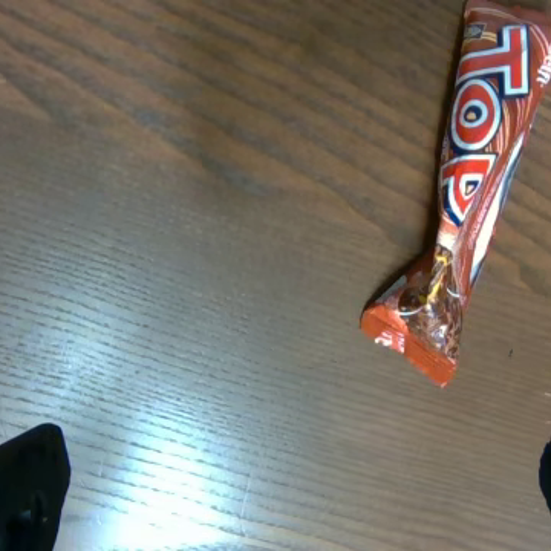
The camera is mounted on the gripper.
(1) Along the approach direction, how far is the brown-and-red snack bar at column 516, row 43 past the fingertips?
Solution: 6.6 inches.
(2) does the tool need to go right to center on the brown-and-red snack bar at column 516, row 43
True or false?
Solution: True.
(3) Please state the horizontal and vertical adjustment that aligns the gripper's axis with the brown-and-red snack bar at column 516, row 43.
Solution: Right by 3.6 inches; up by 2.7 inches.
